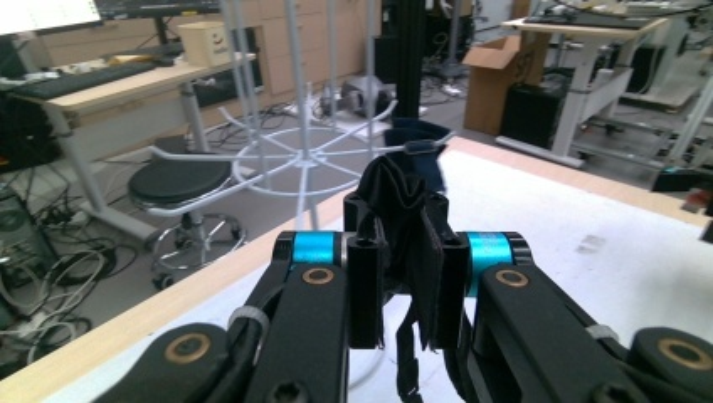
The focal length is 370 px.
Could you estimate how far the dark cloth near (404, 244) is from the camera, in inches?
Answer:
4.2 in.
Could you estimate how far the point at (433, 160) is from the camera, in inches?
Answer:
9.9 in.
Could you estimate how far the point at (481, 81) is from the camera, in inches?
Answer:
87.3 in.
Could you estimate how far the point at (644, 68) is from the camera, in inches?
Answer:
101.4 in.
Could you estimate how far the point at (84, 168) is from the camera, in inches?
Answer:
59.4 in.
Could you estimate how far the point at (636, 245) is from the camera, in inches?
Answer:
18.8 in.
